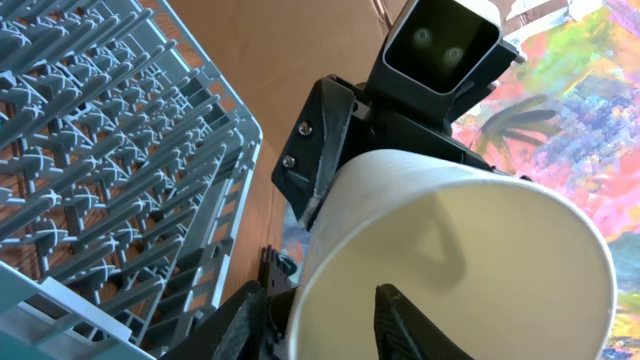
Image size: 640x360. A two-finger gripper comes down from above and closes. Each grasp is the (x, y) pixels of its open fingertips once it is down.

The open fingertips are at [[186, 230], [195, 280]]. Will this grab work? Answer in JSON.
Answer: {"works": false, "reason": "misses"}

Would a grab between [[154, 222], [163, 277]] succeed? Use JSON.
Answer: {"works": true}

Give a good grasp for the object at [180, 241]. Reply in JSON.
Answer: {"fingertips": [[157, 224], [166, 274]]}

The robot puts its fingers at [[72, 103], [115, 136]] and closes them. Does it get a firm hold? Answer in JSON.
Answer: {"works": false, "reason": "blocked"}

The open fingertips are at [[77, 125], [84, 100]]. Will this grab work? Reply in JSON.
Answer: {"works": false, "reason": "slips"}

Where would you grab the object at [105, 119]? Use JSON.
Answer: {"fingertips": [[86, 128], [97, 110]]}

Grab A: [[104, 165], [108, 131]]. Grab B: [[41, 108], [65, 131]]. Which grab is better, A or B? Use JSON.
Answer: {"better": "A", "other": "misses"}

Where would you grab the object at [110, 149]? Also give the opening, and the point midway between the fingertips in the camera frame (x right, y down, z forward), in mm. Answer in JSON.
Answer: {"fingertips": [[85, 127], [123, 162]], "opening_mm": 54, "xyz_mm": [-251, -41, 374]}

